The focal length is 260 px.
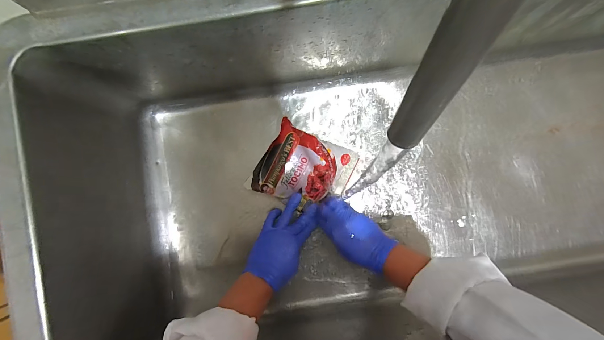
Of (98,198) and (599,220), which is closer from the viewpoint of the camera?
(98,198)

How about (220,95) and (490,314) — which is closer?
(490,314)

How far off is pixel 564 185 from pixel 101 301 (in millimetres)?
764

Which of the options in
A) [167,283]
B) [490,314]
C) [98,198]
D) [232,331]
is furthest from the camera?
[167,283]

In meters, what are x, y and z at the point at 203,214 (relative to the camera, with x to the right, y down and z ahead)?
(-0.181, 0.082, 0.471)

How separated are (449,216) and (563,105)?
0.296 meters

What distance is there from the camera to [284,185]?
439mm

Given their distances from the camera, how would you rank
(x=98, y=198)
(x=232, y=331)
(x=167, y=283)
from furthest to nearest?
(x=167, y=283) > (x=98, y=198) > (x=232, y=331)

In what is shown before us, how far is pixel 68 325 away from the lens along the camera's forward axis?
277 millimetres

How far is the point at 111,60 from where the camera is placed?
11.66 inches

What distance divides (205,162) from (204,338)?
11.32 inches

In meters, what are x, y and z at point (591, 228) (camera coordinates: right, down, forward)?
(0.537, 0.109, 0.475)

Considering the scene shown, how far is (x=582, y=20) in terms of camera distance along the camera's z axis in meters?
0.387

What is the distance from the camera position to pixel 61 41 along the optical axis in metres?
0.252

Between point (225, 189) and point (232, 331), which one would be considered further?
point (225, 189)

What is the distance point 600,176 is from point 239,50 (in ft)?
2.169

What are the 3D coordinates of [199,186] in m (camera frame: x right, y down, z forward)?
(-0.189, 0.031, 0.472)

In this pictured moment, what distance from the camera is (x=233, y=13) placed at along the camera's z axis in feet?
0.833

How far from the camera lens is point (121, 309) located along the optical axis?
35.4 cm

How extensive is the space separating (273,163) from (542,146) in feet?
1.625

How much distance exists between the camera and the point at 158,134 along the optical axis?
0.465 meters

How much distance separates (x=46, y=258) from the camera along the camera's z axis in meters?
0.259

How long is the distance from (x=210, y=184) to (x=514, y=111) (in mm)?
579
